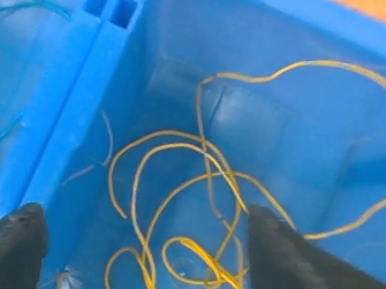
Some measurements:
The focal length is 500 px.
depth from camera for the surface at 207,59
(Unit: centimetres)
26.3 centimetres
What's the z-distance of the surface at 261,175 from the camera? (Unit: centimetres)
28.9 centimetres
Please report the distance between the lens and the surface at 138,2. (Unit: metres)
0.180 metres
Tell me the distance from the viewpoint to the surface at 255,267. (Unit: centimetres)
12.9 centimetres
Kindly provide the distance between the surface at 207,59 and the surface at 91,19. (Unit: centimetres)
9.6 centimetres
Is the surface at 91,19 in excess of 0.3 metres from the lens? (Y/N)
N
